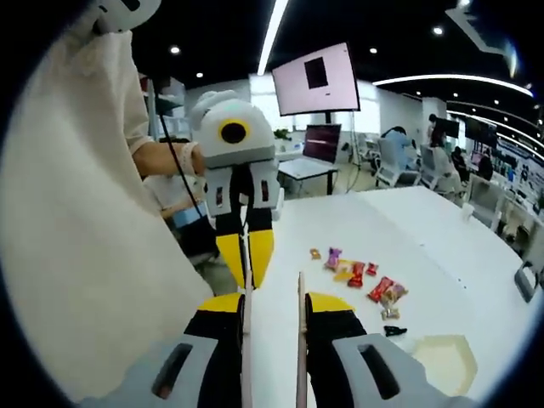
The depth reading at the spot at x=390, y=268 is 40.2 cm.
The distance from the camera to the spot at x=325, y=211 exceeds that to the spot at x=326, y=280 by 32.4 cm.
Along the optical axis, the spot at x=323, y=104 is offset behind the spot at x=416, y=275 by 42.6 cm.
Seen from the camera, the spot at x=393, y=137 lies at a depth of 170.6 cm.
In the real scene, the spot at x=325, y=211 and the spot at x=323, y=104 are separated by 54.2 cm, point to point.
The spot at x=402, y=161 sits 168.8 cm from the camera.
